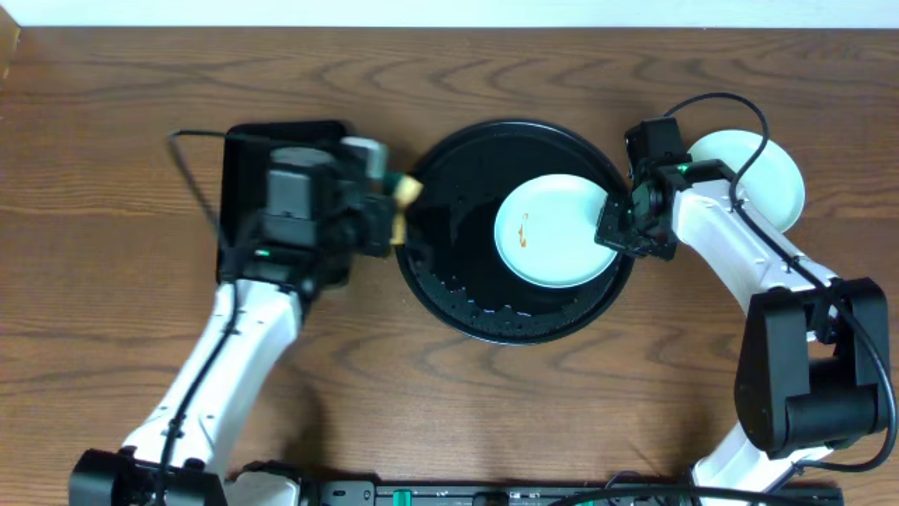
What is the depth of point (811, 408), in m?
0.468
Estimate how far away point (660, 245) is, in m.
0.821
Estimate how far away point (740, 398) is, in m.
0.517
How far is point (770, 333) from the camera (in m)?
0.458
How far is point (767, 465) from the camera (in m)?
0.537
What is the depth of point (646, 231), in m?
0.755
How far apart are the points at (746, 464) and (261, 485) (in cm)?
46.1
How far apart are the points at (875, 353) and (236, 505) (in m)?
0.524
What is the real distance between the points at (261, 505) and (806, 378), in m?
0.476
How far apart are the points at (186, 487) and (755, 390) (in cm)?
41.2
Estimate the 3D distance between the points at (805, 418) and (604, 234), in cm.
38.6
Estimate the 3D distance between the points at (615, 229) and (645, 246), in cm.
4.2
